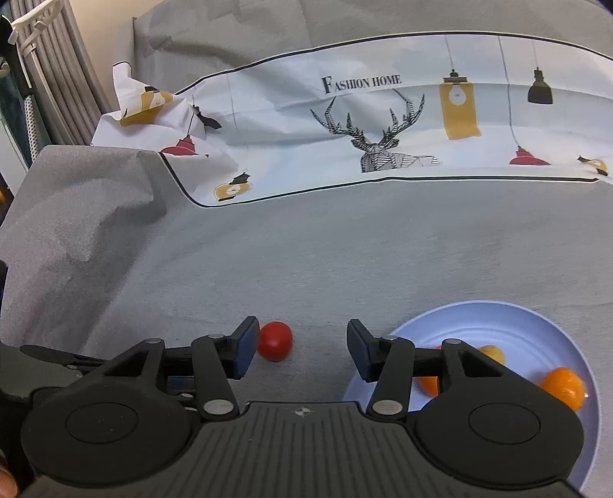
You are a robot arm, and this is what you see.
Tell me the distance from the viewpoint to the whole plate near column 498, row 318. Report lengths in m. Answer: ~0.185 metres
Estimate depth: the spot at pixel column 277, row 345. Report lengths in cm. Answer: ~22.3 centimetres
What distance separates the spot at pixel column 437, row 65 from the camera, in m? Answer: ~0.347 metres
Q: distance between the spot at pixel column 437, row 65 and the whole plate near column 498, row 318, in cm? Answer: ~39.8 centimetres
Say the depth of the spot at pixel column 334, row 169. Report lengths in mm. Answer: ~421 millimetres
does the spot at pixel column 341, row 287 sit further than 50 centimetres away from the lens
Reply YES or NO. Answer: NO
